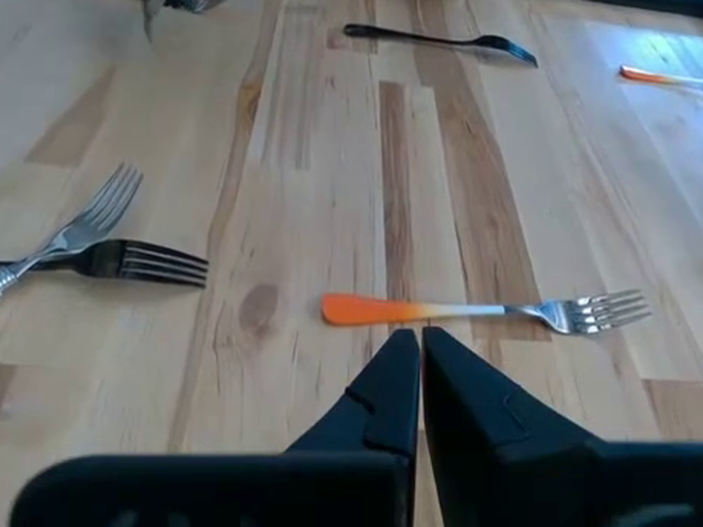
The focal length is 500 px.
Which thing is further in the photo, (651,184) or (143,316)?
(651,184)

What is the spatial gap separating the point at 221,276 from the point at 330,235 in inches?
2.59

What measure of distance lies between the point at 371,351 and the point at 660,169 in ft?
0.93

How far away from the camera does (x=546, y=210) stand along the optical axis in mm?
325

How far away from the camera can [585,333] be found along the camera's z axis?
0.27 m

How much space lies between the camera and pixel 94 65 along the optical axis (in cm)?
36.5

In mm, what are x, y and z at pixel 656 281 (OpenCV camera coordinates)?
(187, 11, 297)

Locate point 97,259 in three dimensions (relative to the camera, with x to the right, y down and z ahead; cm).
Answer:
(-12.5, -0.2, 25.0)

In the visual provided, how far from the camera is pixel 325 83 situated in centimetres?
38.5

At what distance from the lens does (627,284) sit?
0.29 meters

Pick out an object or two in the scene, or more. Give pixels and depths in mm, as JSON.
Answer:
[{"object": "orange-handled fork", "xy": [487, 311], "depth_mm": 266}]

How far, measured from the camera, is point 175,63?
1.239 ft

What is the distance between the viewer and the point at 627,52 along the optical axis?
1.593 feet

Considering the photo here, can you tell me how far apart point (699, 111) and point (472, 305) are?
0.34m

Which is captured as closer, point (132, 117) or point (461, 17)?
point (132, 117)

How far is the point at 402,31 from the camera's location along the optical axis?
453 millimetres

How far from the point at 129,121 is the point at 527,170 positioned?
272 mm

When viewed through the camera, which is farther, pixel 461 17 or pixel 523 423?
pixel 461 17
